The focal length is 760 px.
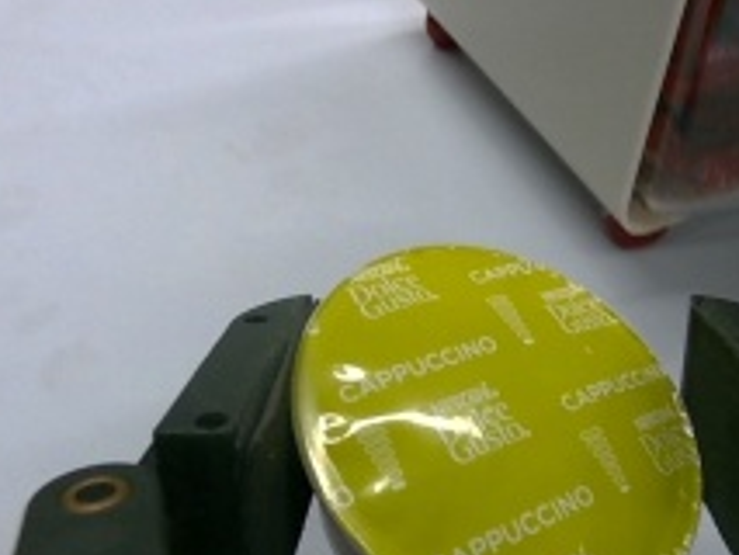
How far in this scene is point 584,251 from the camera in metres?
0.20

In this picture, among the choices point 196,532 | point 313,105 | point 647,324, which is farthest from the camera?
point 313,105

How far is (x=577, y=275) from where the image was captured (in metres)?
0.19

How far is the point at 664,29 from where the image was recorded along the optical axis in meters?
0.14

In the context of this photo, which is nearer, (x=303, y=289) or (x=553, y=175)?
(x=303, y=289)

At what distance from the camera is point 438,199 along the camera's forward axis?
0.706 ft

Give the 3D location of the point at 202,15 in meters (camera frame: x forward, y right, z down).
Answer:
(0.307, -0.065, -0.103)

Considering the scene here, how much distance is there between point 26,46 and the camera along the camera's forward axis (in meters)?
0.29

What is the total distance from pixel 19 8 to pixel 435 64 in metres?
0.17

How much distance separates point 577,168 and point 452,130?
0.202ft

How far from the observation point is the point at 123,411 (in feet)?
0.54

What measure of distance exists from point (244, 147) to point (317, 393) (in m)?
0.17

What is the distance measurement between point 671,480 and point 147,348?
5.05 inches

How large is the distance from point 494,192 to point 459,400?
5.65 inches

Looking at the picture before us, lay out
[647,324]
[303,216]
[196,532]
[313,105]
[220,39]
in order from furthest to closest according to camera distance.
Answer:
[220,39] > [313,105] > [303,216] > [647,324] > [196,532]

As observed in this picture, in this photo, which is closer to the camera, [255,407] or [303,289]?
[255,407]

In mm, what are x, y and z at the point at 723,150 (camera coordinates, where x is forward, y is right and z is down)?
(167, 82, -29)

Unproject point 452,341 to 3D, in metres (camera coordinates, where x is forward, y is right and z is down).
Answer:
(0.087, 0.010, 0.007)

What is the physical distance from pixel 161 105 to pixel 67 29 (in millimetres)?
74

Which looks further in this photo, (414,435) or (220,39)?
(220,39)

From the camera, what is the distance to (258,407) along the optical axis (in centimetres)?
7.6

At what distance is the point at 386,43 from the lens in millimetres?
288

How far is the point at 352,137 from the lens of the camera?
240 millimetres
